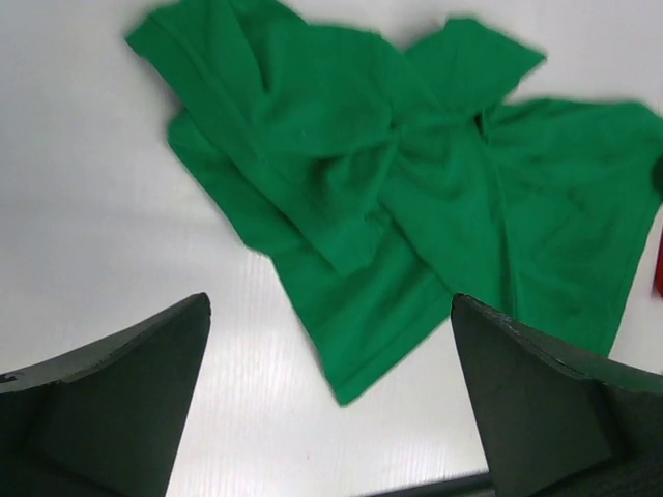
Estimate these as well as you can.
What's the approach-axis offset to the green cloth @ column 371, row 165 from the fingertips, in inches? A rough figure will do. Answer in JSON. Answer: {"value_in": 5}
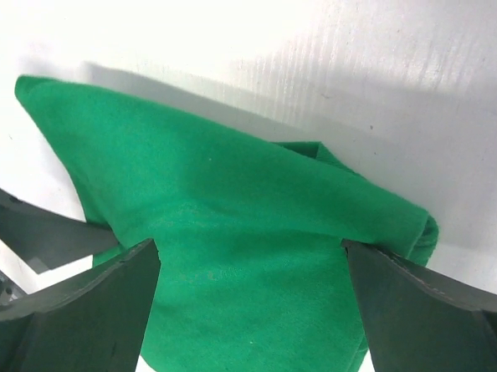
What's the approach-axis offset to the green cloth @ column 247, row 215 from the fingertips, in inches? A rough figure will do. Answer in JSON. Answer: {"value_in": 1}
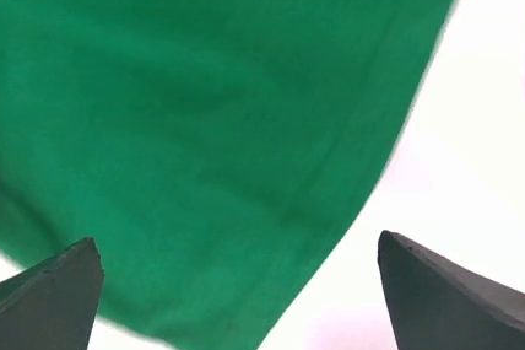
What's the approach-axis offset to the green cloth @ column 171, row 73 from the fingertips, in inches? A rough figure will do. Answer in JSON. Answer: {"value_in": 4}
